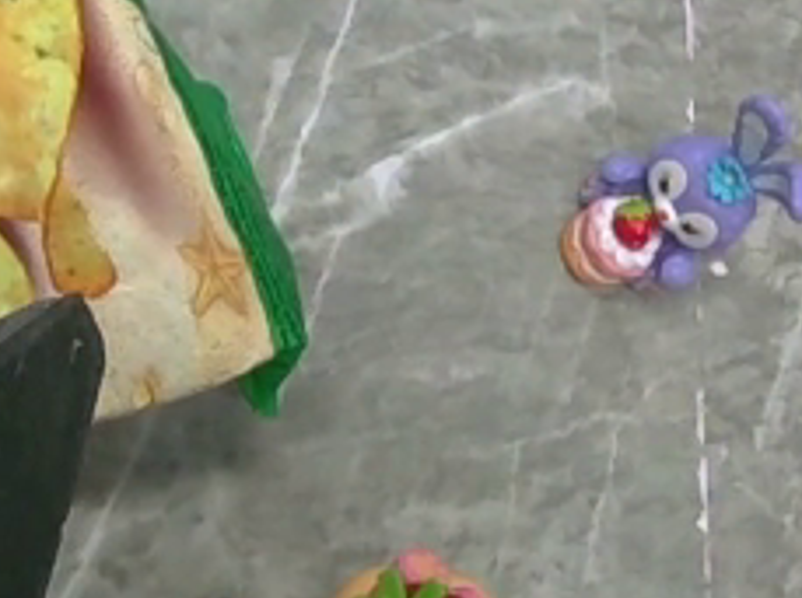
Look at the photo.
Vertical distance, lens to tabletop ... 356mm
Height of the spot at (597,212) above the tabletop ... 21mm
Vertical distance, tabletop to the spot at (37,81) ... 87mm
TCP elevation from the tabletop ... 225mm
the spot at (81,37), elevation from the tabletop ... 83mm
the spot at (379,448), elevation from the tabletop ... 0mm
